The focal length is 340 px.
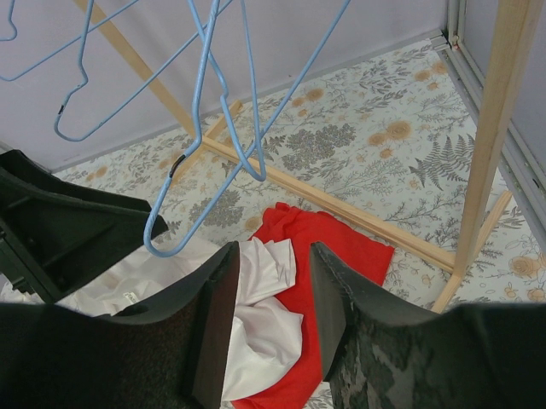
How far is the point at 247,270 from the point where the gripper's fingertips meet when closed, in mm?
361

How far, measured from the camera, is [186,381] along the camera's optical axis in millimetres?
67

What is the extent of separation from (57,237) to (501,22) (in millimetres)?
268

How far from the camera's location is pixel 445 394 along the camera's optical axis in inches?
1.49

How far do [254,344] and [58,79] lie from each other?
76.4 cm

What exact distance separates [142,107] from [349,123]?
0.539 meters

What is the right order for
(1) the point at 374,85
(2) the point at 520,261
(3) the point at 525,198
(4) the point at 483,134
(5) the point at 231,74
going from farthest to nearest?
(5) the point at 231,74, (1) the point at 374,85, (3) the point at 525,198, (2) the point at 520,261, (4) the point at 483,134

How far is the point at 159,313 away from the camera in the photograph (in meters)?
0.073

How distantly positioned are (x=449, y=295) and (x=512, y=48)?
0.348 metres

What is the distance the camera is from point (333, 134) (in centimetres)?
67.0

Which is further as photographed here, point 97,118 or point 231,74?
point 97,118

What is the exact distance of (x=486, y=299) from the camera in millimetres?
432

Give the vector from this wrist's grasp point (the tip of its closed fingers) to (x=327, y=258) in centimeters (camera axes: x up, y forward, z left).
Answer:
(0.0, -2.9, -1.9)

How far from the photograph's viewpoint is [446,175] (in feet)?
1.760

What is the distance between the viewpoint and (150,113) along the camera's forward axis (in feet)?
2.883

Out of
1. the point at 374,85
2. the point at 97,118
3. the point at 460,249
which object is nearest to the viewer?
the point at 460,249

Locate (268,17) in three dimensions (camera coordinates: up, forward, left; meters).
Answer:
(0.397, 0.688, 0.016)

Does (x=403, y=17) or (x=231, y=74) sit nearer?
(x=403, y=17)

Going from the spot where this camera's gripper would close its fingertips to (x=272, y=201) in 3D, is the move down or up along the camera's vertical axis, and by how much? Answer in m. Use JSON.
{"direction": "up", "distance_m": 0.032}

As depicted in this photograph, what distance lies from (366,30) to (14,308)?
0.831 metres

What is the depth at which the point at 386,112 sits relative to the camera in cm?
64.7

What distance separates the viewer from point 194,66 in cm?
77.2

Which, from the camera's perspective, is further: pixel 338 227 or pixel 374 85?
pixel 374 85

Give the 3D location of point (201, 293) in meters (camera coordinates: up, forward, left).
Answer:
(-0.023, 0.088, 0.020)

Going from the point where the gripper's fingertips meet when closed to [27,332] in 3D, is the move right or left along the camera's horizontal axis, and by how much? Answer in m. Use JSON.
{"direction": "left", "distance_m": 0.024}

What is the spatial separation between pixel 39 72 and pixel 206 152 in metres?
0.425

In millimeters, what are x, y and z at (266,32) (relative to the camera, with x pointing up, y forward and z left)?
(379, 715, 20)
